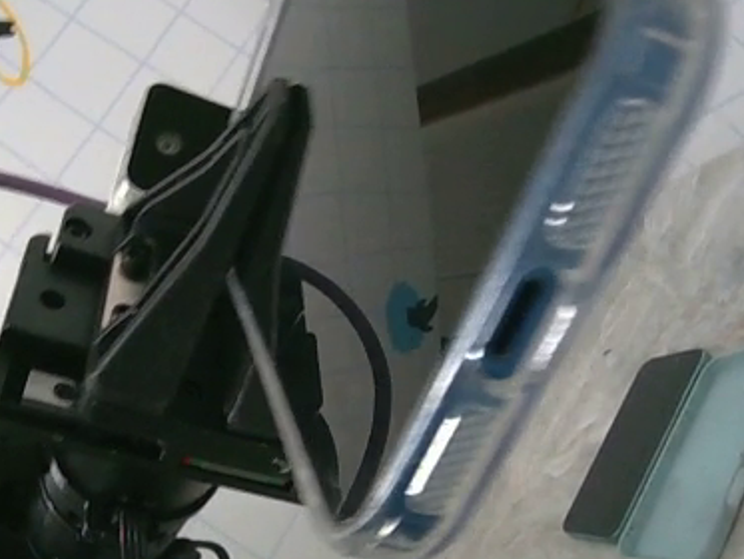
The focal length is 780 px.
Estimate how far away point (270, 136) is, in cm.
16.3
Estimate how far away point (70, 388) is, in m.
0.20
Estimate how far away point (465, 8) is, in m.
0.10
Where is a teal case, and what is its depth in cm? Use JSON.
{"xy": [711, 458], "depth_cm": 45.6}
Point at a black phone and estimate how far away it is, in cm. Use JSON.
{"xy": [633, 440], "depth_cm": 53.1}
